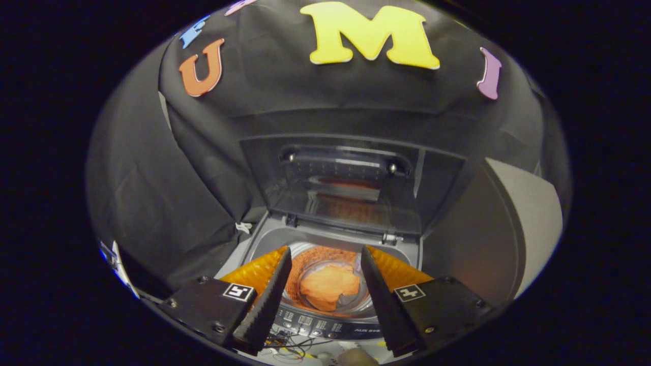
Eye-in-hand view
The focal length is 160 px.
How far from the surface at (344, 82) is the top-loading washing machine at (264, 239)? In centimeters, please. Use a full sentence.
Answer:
The surface at (344, 82) lies at a distance from the top-loading washing machine at (264, 239) of about 52.7cm.
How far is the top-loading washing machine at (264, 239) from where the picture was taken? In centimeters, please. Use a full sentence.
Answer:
The top-loading washing machine at (264, 239) is at a depth of 34.5cm.
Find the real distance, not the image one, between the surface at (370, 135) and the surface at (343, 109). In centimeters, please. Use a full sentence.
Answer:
The surface at (370, 135) and the surface at (343, 109) sit about 13.8cm from each other.
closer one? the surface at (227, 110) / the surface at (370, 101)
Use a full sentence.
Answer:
Of the surface at (227, 110) and the surface at (370, 101), the camera is closer to the surface at (370, 101).
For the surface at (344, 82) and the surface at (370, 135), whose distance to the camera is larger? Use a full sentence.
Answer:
Between the surface at (344, 82) and the surface at (370, 135), the object deeper in the scene is the surface at (370, 135).
